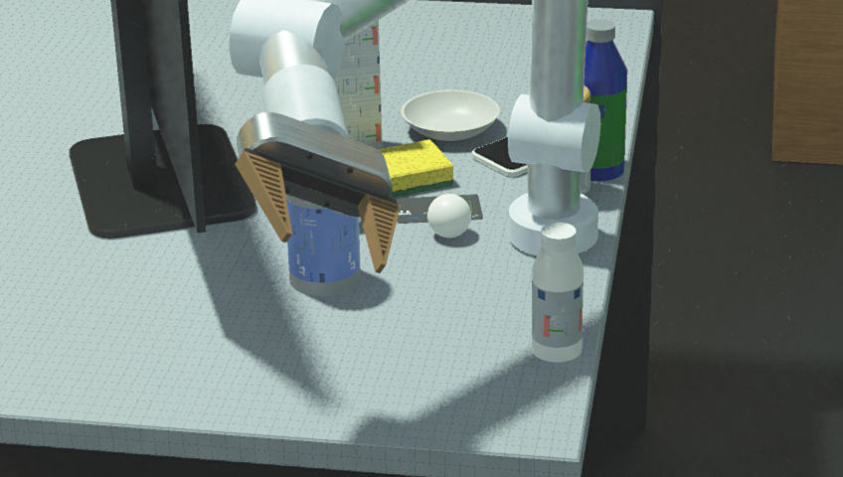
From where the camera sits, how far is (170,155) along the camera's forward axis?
1.922 meters

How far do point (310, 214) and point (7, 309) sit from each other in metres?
0.298

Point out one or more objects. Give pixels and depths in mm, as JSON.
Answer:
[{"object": "bowl", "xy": [450, 114], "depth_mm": 2213}]

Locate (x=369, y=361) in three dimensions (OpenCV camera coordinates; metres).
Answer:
(-0.046, 0.108, 1.776)

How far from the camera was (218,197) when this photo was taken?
203.8cm

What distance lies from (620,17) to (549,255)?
0.801 meters

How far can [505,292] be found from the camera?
6.159 feet

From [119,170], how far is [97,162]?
3.2 centimetres

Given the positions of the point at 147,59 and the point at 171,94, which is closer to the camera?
the point at 171,94

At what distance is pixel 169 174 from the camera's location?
208.6 centimetres

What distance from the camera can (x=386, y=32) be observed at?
7.995 feet

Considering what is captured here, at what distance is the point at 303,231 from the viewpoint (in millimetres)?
1848

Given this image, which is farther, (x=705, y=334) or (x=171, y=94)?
(x=705, y=334)

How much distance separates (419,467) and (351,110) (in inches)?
21.03

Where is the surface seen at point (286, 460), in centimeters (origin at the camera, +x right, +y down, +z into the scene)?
(-11.3, 18.6, 168.4)

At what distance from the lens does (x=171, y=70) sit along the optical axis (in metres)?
1.811

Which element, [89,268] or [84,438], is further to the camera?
[89,268]

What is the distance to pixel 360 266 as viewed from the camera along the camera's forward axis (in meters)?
1.900
